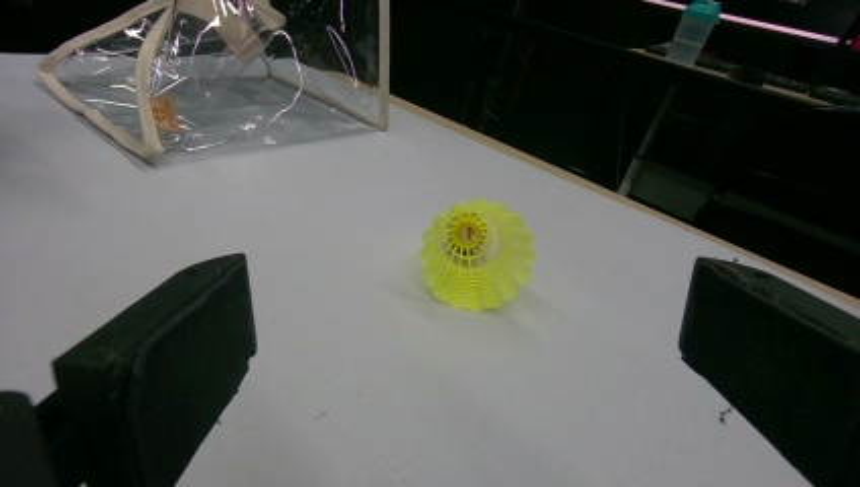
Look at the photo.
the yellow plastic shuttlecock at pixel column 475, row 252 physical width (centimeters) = 6.1
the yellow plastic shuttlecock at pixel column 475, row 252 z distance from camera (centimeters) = 26.9
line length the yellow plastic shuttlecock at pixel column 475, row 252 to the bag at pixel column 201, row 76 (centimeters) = 33.2
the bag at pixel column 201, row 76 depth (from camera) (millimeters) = 419
